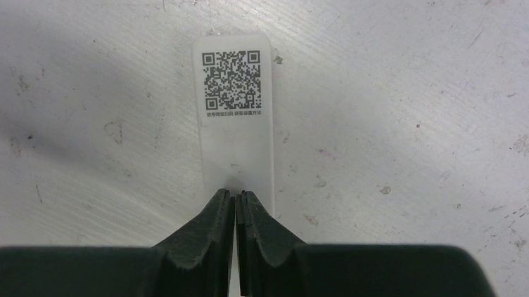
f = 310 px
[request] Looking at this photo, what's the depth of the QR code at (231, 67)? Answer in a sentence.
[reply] It's about 5.3 inches away.
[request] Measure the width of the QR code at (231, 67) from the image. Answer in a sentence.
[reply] It measures about 1.0 inches.
